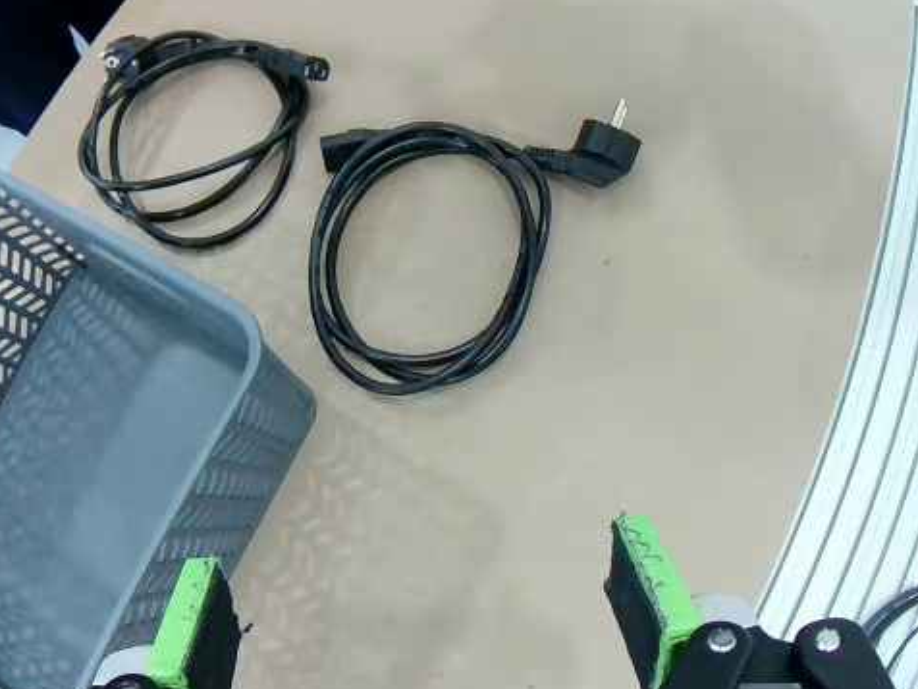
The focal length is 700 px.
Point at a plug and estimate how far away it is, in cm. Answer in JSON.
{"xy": [602, 155], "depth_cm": 38.4}
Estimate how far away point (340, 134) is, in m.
0.417
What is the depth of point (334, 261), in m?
0.412
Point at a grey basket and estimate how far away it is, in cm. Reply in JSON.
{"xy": [76, 421], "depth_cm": 41.3}
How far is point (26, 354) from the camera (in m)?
0.428
